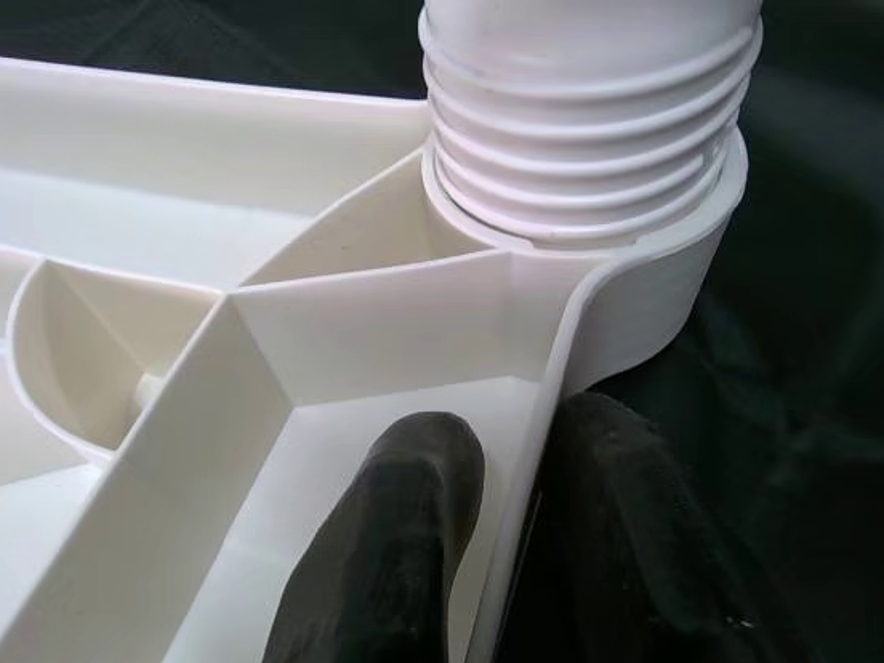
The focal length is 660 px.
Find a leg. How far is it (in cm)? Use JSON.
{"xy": [588, 111], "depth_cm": 8.9}
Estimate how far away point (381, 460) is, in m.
0.076
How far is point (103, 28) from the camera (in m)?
0.253
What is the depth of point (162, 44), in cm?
24.0
